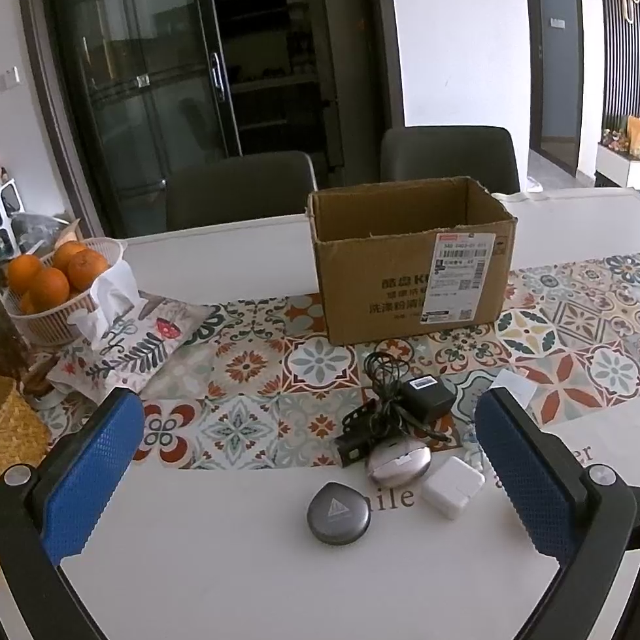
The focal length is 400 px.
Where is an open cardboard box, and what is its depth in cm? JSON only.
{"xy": [408, 261], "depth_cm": 43.4}
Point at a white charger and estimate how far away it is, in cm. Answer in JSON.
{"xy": [451, 487], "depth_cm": 30.0}
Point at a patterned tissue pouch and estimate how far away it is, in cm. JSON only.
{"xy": [131, 350], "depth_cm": 46.7}
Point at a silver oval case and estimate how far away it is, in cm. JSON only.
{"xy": [397, 465], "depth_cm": 32.9}
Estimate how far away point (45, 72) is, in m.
1.353
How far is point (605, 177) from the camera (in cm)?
230.2
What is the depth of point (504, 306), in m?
0.527
